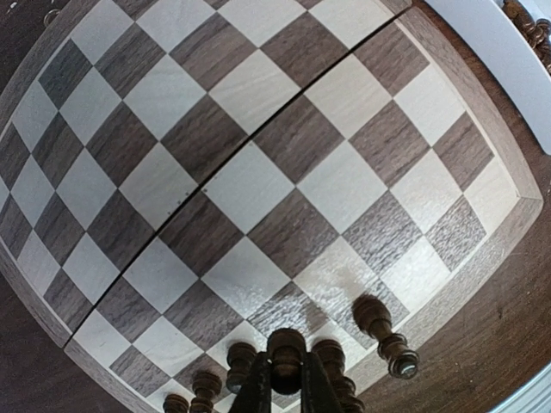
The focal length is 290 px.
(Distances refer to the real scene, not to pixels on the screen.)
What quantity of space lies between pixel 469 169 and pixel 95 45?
204mm

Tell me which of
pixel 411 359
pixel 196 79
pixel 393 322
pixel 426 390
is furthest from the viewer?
pixel 426 390

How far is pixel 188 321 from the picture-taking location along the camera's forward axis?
133 millimetres

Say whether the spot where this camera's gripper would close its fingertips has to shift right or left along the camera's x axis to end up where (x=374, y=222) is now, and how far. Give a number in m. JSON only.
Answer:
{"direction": "right", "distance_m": 0.041}

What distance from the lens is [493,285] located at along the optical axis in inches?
6.47

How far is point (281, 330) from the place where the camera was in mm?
108

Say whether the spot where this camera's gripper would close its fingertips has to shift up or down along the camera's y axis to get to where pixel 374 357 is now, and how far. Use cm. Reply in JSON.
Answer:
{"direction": "down", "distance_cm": 2.5}

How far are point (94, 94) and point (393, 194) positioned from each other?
6.08 inches

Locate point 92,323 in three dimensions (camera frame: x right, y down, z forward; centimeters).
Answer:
(-10.8, 6.1, 13.3)

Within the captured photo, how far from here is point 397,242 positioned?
0.429 feet

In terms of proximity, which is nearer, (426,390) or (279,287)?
(279,287)

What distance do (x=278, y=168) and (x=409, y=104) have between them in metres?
0.069

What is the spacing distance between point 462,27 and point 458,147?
8.5cm

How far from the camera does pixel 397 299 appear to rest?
0.446ft

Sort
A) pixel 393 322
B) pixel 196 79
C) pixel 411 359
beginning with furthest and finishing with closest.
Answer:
pixel 393 322 → pixel 196 79 → pixel 411 359

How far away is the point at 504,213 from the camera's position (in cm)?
13.1

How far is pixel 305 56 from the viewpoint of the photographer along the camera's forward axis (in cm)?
11.6

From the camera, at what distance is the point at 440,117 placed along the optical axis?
4.80 inches

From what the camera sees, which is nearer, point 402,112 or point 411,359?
point 411,359

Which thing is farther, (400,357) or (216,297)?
(216,297)

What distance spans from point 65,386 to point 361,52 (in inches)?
12.57

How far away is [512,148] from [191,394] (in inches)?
9.14

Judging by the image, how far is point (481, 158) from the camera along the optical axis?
126mm

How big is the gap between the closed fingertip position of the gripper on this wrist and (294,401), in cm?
7.5

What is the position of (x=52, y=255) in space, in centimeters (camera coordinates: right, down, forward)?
(-12.9, 2.3, 12.7)

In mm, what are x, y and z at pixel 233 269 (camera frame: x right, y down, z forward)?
(-23, 25, 130)

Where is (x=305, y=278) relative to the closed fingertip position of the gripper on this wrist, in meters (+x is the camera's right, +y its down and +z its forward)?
(0.009, -0.024, 0.039)
